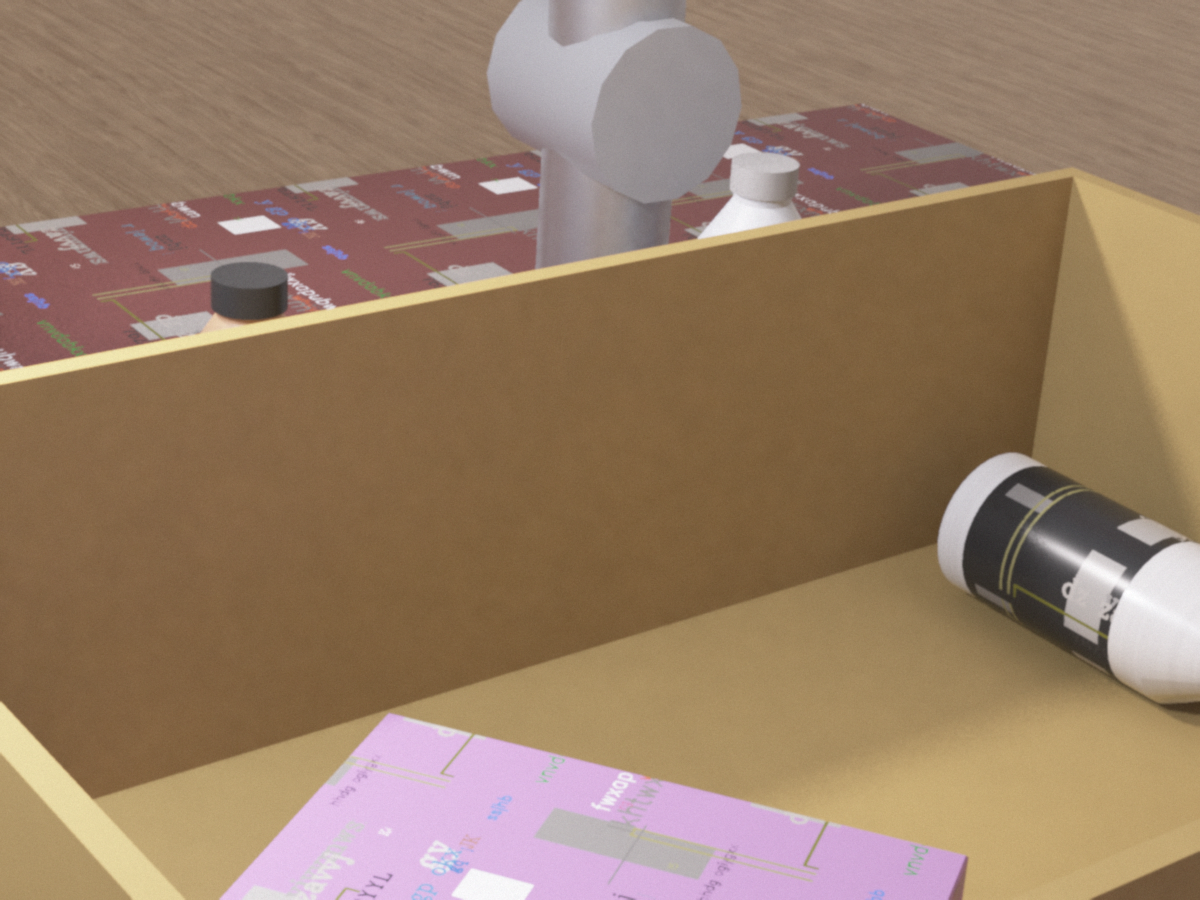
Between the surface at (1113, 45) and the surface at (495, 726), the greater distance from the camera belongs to the surface at (1113, 45).
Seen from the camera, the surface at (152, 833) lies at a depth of 84cm.
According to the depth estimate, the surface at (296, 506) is 86cm from the camera.
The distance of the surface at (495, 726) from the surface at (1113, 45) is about 437cm.
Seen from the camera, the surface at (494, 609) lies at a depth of 94cm.
